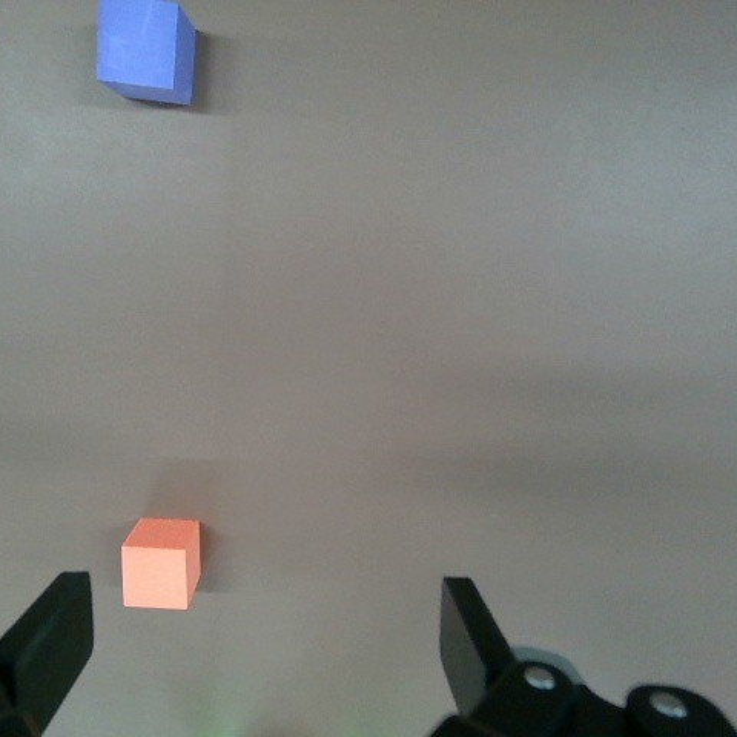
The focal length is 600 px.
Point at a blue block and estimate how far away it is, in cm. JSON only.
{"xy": [145, 42], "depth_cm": 44.3}
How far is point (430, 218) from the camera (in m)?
0.526
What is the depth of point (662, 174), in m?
0.514
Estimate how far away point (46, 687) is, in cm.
12.5
